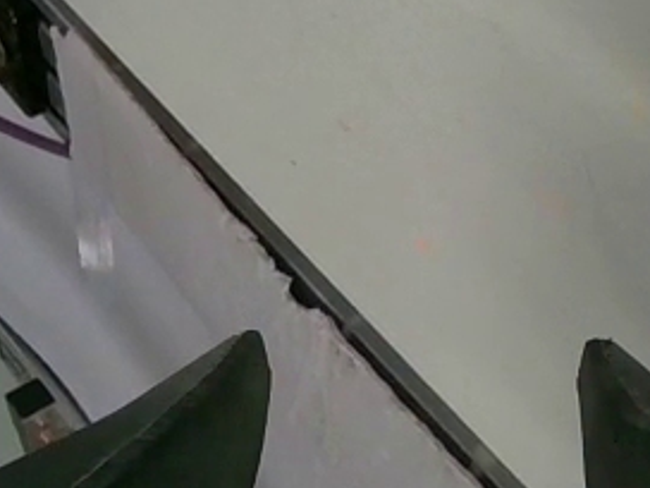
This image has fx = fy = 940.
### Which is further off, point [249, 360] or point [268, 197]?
point [268, 197]

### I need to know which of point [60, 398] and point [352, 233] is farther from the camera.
point [60, 398]

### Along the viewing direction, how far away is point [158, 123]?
around 374 millimetres

